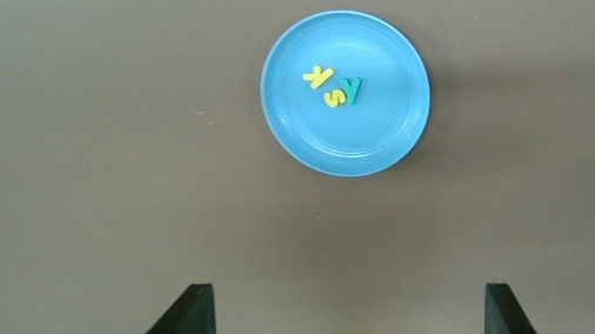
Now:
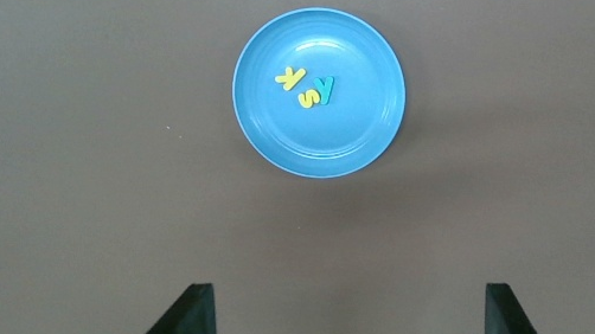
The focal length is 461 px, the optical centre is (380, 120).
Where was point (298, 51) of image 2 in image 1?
[327, 50]
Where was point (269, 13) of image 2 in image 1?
[302, 11]
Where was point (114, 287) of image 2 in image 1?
[146, 253]
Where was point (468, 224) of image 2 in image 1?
[483, 233]
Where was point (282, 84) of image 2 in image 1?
[310, 82]
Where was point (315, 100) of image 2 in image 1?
[341, 100]
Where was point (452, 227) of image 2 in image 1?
[467, 234]
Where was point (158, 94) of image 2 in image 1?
[192, 81]
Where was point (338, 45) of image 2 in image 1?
[367, 47]
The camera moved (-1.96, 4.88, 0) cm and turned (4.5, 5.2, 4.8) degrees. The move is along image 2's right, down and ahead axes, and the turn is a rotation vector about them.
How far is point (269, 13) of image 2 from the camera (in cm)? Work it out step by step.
Match in image 1: (302, 11)
Lens distortion: small
With the camera's turn undone = (302, 11) rotated by (-4.5, -5.2, -4.8) degrees = (252, 55)
Parallax in y = 55 − 13 = 42 px
Pixels from centre = 55 − 120 = -65 px
Depth = (focal length × move down − pixels from centre × move ahead) ÷ parallax = (461 × 4.88 − (-65) × 0) ÷ 42 = (2249.68 − 0) ÷ 42 = 2249.68 ÷ 42 = 53.6 cm
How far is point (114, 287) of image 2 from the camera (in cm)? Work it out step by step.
Match in image 1: (146, 253)
Lens distortion: small
With the camera's turn undone = (146, 253) rotated by (-4.5, -5.2, -4.8) degrees = (98, 324)
Parallax in y = 324 − 287 = 37 px
Pixels from centre = 324 − 120 = 204 px
Depth = (focal length × move down − pixels from centre × move ahead) ÷ parallax = (461 × 4.88 − 204 × 0) ÷ 37 = (2249.68 − 0) ÷ 37 = 2249.68 ÷ 37 = 60.8 cm
